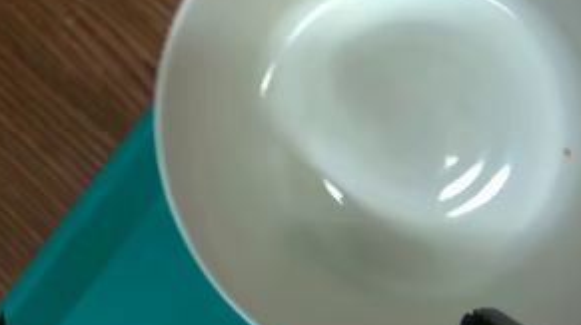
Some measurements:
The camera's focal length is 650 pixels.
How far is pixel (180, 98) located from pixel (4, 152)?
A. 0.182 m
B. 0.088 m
B

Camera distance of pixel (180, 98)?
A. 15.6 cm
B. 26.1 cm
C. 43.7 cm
A

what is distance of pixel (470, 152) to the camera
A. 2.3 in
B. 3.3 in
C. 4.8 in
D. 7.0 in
D

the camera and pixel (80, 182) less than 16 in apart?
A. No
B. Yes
B

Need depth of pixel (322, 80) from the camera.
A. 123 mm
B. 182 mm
B

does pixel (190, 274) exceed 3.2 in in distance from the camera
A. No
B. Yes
B

